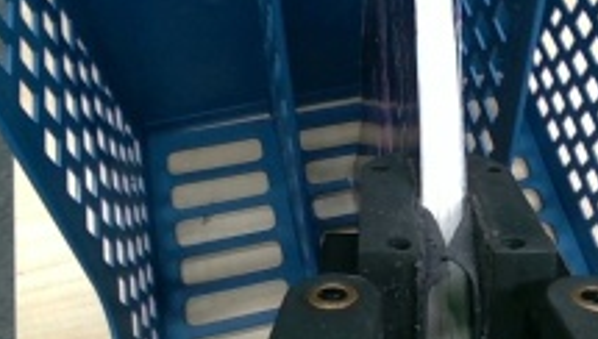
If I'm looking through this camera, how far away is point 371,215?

90 millimetres.

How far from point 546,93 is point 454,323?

312 millimetres.

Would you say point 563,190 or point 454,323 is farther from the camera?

Point 563,190.

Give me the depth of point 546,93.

357 millimetres.

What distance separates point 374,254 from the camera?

80 millimetres.

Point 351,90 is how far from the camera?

403 millimetres.

